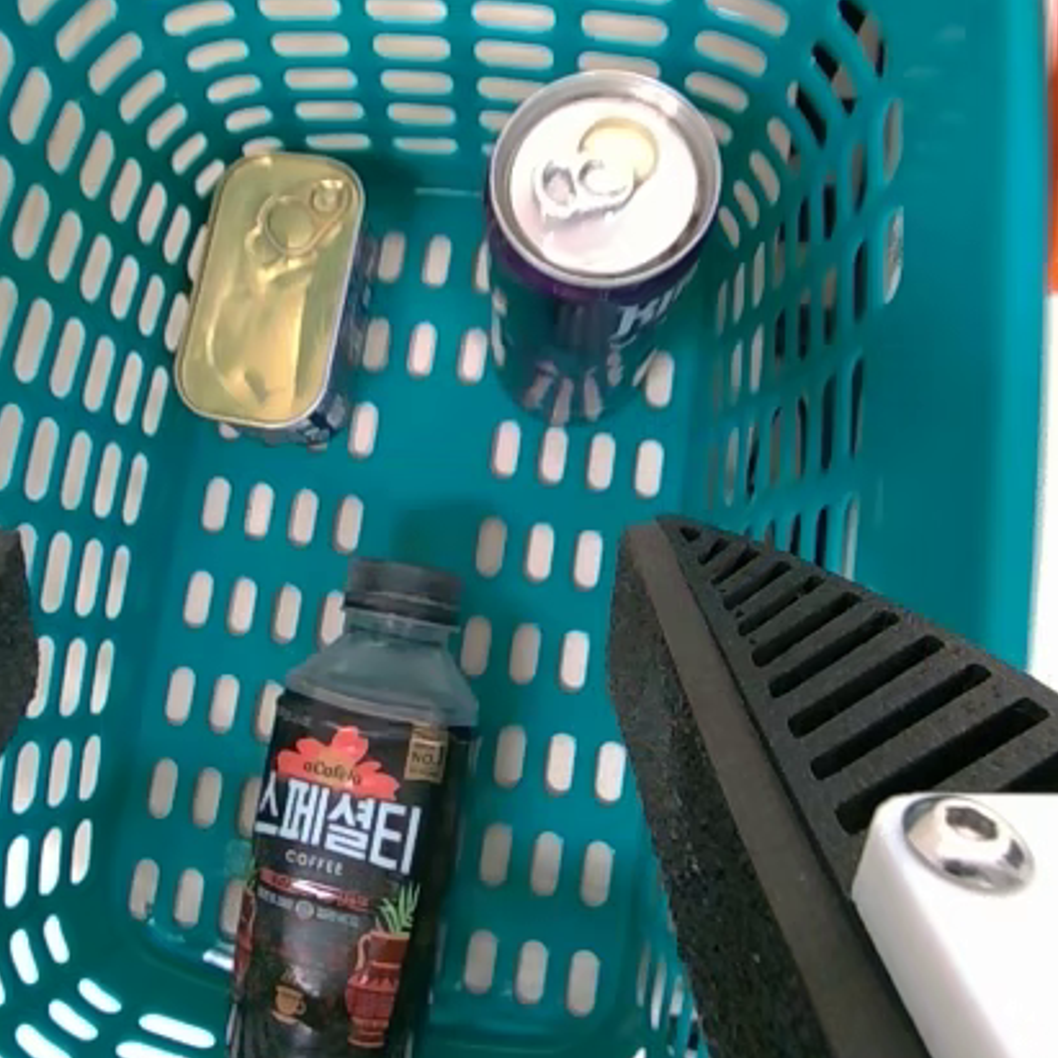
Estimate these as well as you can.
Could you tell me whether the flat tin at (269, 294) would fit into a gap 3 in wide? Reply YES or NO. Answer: YES.
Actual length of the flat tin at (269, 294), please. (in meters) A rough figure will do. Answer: Approximately 0.11 m.
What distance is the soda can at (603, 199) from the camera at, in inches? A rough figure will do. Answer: Approximately 10 in.
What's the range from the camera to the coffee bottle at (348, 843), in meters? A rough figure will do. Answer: Approximately 0.30 m.
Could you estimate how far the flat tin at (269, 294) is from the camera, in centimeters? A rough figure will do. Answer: Approximately 36 cm.
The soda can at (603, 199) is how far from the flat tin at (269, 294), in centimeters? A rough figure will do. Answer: Approximately 15 cm.
